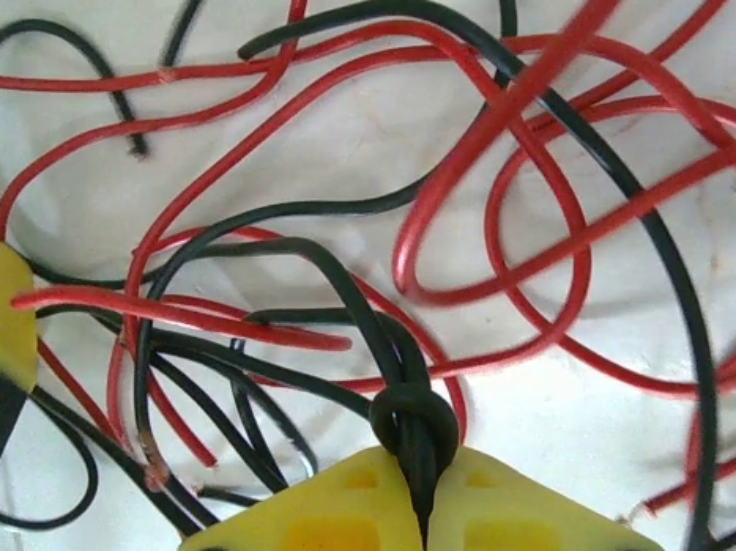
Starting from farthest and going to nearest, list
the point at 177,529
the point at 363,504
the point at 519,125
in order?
1. the point at 177,529
2. the point at 519,125
3. the point at 363,504

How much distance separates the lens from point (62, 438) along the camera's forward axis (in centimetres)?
22.4

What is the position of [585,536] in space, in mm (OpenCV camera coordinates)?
(24, 28, 66)

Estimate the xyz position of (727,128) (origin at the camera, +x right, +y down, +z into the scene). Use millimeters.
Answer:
(71, -29, 116)

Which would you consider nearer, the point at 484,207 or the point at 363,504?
the point at 363,504

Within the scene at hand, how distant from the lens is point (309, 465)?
0.182 metres

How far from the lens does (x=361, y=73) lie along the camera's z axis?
0.466ft

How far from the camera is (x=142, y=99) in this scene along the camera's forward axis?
0.551 feet

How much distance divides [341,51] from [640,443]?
11.6 centimetres

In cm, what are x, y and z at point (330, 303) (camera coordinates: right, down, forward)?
(-1.0, 0.7, 16.4)

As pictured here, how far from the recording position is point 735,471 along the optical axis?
0.135 meters

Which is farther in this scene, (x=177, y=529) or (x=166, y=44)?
(x=177, y=529)

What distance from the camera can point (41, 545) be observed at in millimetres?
250

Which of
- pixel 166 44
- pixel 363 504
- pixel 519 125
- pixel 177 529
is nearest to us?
pixel 363 504

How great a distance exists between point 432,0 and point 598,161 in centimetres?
5.0

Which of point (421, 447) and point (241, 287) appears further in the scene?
point (241, 287)

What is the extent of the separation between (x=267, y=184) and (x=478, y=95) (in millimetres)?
59

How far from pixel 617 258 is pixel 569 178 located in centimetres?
2.1

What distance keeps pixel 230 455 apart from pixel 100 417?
0.048m

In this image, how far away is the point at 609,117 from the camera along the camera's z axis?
0.123 metres

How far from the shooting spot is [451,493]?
77 mm

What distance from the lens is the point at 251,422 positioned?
0.183m

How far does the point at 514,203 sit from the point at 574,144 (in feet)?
0.061
